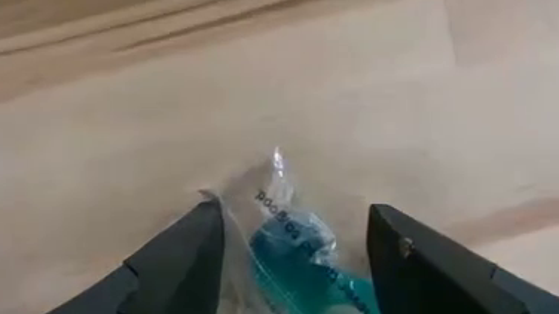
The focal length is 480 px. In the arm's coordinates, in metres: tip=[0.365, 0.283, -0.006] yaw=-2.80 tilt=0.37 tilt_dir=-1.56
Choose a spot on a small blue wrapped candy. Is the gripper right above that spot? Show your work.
Small blue wrapped candy: pixel (312, 298)
Where the gripper would land: (300, 229)
Offset right in the picture ≈ 0.001 m
Offset up in the picture ≈ -0.013 m
Picture right, in the arm's axes = (cos(yaw), sin(yaw)) = (cos(-2.80), sin(-2.80)) = (-0.942, -0.335)
Picture up, in the arm's axes = (-sin(yaw), cos(yaw)) = (0.335, -0.942)
Move = offset right × picture right + offset up × picture up = 0.001 × (-0.942, -0.335) + (-0.013) × (0.335, -0.942) = (-0.005, 0.012) m
Goal = tip + move = (0.365, 0.283) + (-0.005, 0.012) = (0.360, 0.295) m
Distance to move = √((-0.005)² + 0.012²) = 0.013 m
Lined up (within 0.02 m)? 0.013 < 0.02, so yes
